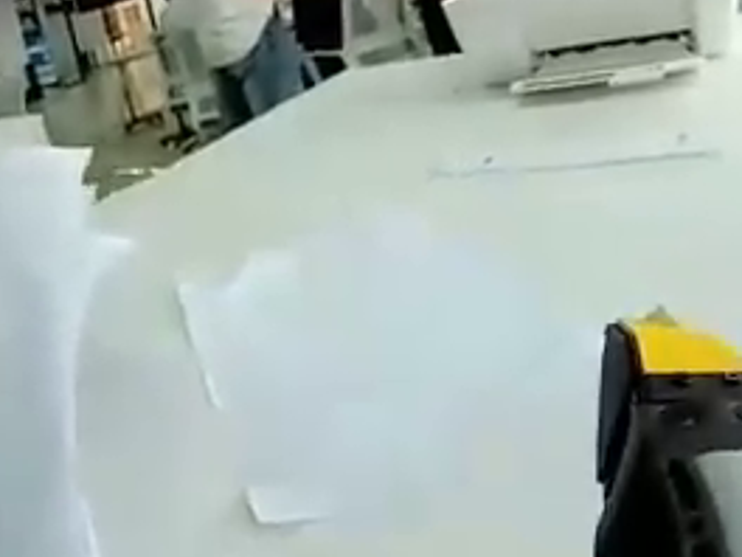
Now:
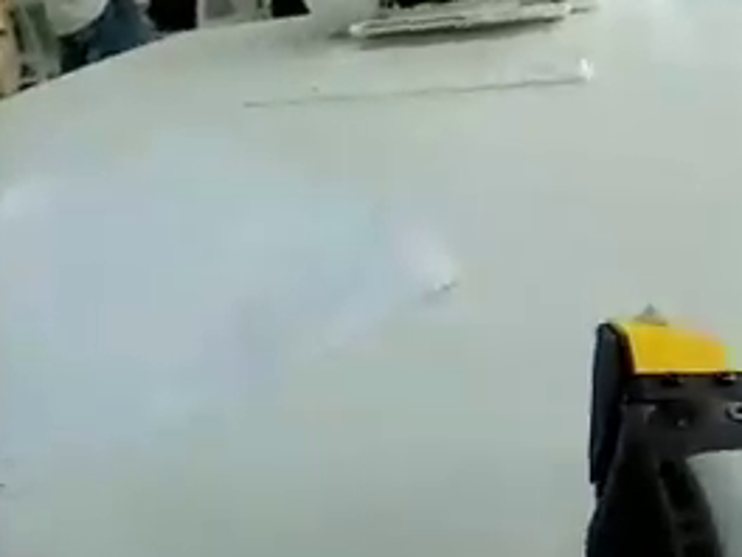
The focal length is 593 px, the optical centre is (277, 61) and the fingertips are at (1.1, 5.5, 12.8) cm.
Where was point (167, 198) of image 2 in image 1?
[381, 283]
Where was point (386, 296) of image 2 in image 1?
[562, 374]
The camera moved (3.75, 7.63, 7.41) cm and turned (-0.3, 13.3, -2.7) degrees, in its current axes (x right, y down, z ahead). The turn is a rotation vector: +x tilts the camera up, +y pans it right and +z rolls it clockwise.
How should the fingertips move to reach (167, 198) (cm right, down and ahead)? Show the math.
Match in image 1: (381, 283)
Lens distortion: too large to triangulate
Estimated depth ~ 33.3 cm
Right of the camera ~ -6.4 cm
Down from the camera ~ 7.9 cm
From the fingertips = (right, down, depth) - fingertips = (-6.4, 7.9, 33.3) - (1.1, 5.5, 12.8) = (-7.5, 2.4, 20.5) cm
Between the fingers? no
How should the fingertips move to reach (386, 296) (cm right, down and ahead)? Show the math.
Match in image 1: (562, 374)
Lens distortion: too large to triangulate
Estimated depth ~ 19.8 cm
Right of the camera ~ 3.9 cm
Down from the camera ~ 8.4 cm
From the fingertips = (right, down, depth) - fingertips = (3.9, 8.4, 19.8) - (1.1, 5.5, 12.8) = (2.8, 2.9, 7.0) cm
Between the fingers? no
